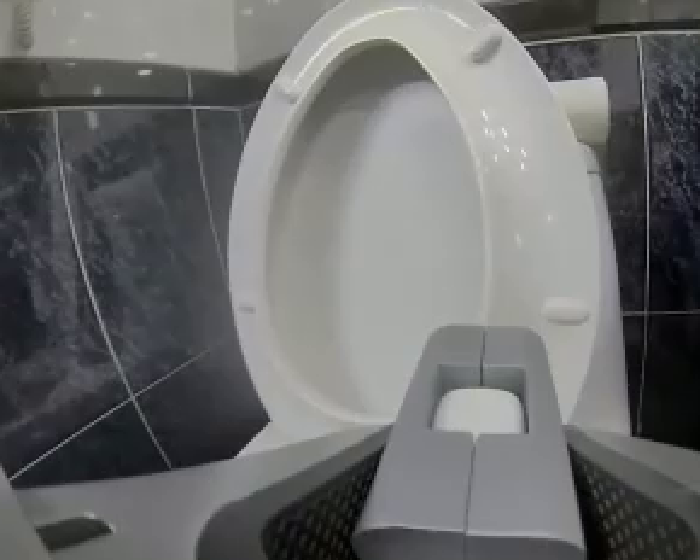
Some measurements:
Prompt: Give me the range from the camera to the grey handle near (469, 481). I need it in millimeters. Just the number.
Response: 74

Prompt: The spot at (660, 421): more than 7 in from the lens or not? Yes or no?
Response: Yes.

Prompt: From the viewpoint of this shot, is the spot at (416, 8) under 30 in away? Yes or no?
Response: Yes.

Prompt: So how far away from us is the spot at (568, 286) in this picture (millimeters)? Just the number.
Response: 213

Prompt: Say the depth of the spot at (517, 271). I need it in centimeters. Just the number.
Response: 22.3

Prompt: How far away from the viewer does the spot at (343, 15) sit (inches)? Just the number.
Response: 12.0

